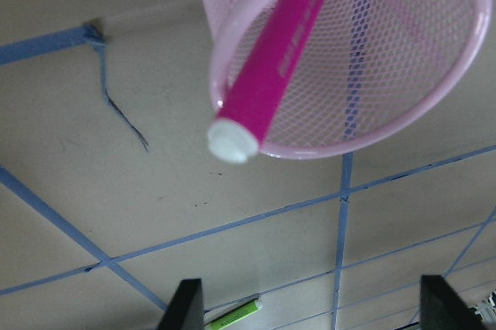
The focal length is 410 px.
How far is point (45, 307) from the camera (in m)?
0.435
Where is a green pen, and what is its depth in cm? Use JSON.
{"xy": [251, 306], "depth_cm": 60.7}
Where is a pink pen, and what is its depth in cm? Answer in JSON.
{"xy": [239, 129], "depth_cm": 11.3}
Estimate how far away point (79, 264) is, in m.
0.382
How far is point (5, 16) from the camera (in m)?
0.184
